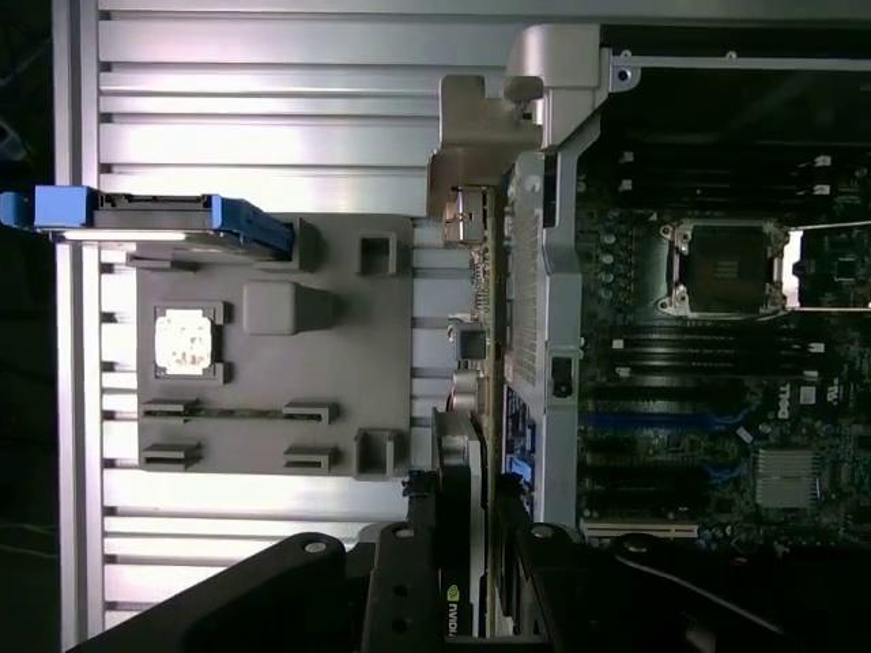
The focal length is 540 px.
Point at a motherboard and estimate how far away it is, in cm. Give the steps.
Position in the image: (724, 404)
Opposite edges: (724, 147), (724, 548)
Size in the image = 548 - 147 = 401 px
True size ≈ 30.9 cm
Depth = focal length × true size / size in the image = 540 × 30.9 / 401 = 41.6 cm
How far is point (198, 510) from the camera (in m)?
0.44
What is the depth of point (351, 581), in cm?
9.8
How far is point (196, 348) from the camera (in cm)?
41.2
